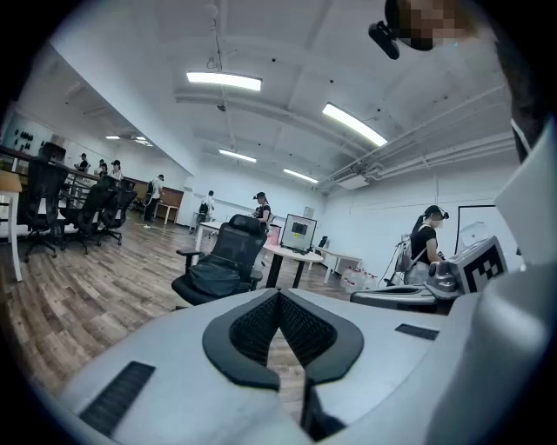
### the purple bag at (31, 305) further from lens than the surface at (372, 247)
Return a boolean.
No purple bag visible

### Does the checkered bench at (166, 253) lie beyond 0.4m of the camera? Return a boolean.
Not in the image

